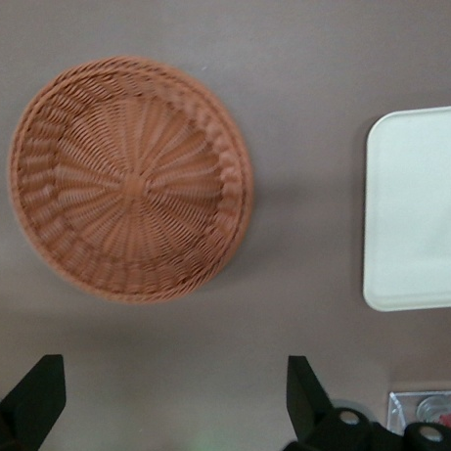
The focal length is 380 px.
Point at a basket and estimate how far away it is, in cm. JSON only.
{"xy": [130, 179], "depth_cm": 48.6}
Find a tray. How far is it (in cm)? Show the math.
Location: (424, 205)
Edges: (440, 108), (440, 307)
Size in the image = 307 - 108 = 199 px
Physical size ~ 26.7 cm
Depth = focal length * physical size / size in the image = 380 * 26.7 / 199 = 51.0 cm
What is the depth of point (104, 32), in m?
0.446
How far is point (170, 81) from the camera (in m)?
0.403
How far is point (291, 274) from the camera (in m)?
0.529
